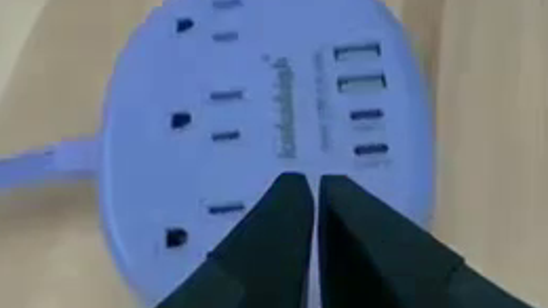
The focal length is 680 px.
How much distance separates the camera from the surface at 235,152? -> 17.5 cm.
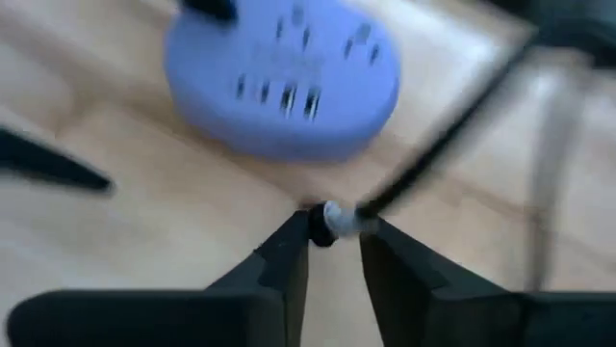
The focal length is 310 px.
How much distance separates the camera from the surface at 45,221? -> 12.8 cm.
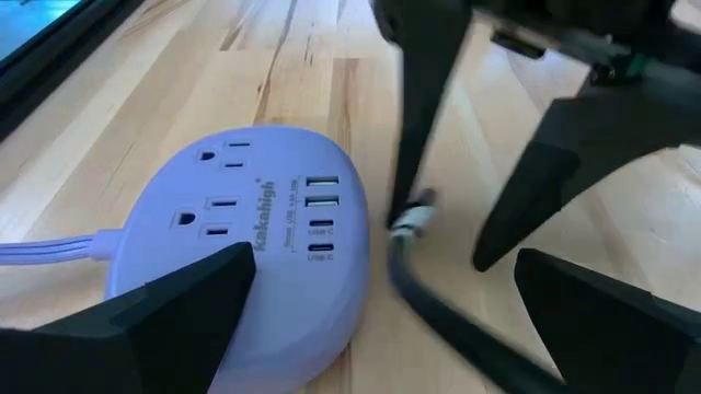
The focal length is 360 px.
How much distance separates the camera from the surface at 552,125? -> 13.2 cm.
